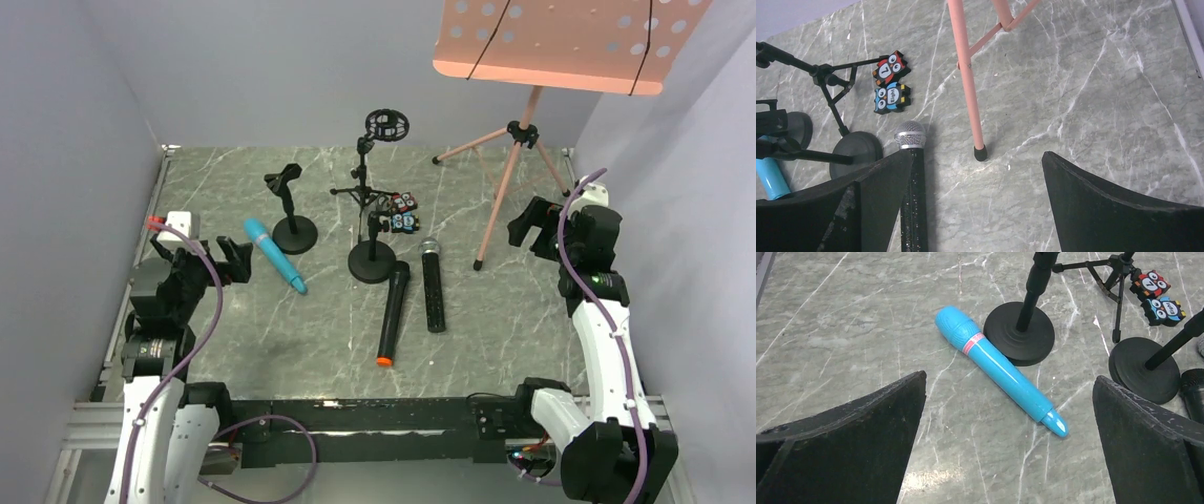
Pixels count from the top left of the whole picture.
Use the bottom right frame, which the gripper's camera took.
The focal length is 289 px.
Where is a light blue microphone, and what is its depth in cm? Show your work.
Pixel: (1002, 370)
Endpoints: (940, 310), (1065, 436)
Span in pixels = sqrt((1065 - 940)^2 + (436 - 310)^2) = 177 px
Actual span: about 23.5 cm
Distance from the camera = focal length * actual span / span in pixels = 289 * 23.5 / 177 = 38.4 cm
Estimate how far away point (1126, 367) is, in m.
0.434
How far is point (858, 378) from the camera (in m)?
0.372
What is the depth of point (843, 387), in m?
0.362
